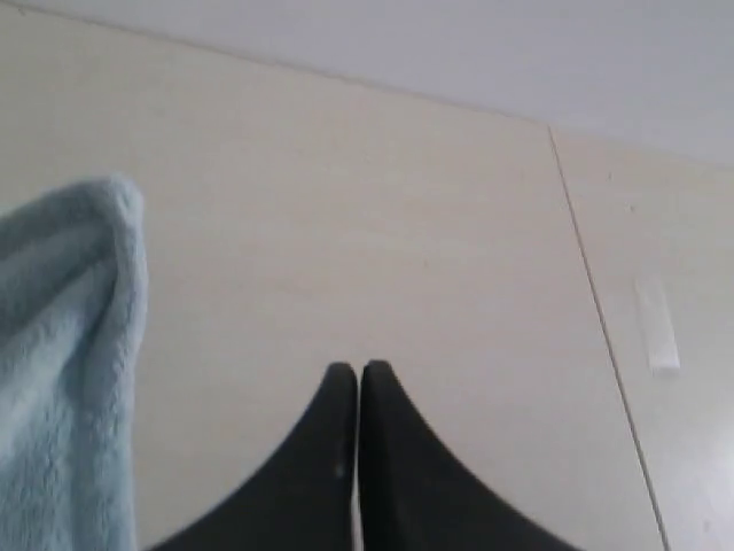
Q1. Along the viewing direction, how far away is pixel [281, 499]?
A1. 6.9 centimetres, roughly.

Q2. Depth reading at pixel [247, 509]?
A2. Roughly 6.7 centimetres from the viewpoint.

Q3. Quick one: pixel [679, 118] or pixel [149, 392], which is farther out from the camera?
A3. Pixel [679, 118].

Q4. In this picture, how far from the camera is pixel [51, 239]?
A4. Pixel [51, 239] sits about 25.4 centimetres away.

